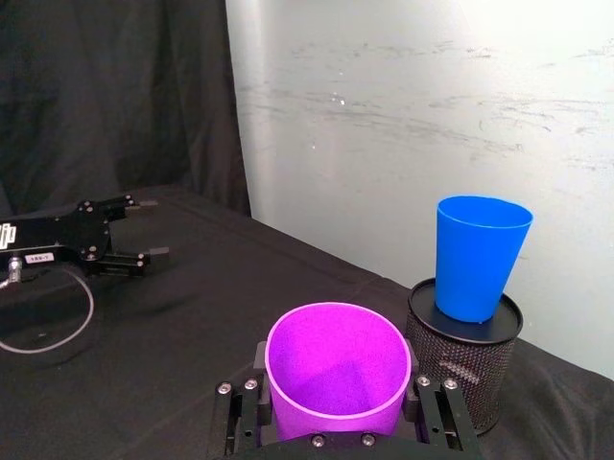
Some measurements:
spatial distance the surface at <338, 380> to the empty purple cup at <336, 369> ... 6 millimeters.
farther one between the surface at <566, 138> and the empty purple cup at <336, 369> ... The surface at <566, 138>.
the surface at <338, 380> vs the surface at <469, 38> closest ... The surface at <338, 380>.
